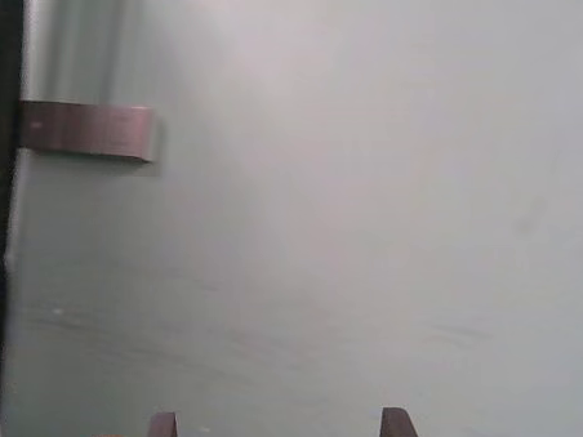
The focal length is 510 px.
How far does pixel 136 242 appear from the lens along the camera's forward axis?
34.24 inches

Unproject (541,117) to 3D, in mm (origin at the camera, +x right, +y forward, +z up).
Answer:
(348, 749, 140)

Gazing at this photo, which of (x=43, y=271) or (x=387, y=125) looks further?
(x=43, y=271)

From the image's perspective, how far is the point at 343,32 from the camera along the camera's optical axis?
81.1cm

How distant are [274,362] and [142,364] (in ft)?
0.78

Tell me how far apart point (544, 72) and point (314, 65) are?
32.8cm

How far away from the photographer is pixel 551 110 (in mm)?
747

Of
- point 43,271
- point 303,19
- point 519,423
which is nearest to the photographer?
point 519,423

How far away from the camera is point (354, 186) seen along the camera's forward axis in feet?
2.60

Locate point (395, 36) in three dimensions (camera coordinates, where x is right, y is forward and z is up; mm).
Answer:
(155, 795, 275)

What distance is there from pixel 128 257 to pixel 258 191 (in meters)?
0.26

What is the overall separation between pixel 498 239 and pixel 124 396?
0.66 metres

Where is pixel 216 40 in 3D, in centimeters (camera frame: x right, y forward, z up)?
(-12.7, 85.5, 29.8)

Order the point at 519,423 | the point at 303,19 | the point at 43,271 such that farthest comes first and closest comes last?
the point at 43,271, the point at 303,19, the point at 519,423

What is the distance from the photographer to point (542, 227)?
0.74m

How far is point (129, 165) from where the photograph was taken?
2.886 ft

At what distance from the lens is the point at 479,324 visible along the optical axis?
2.451 ft

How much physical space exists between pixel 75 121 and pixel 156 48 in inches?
7.51

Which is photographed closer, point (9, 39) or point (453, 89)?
point (453, 89)

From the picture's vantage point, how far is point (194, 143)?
85.5cm

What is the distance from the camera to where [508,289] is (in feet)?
2.44

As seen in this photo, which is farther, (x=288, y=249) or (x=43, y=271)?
(x=43, y=271)

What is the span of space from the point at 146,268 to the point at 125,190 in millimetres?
145
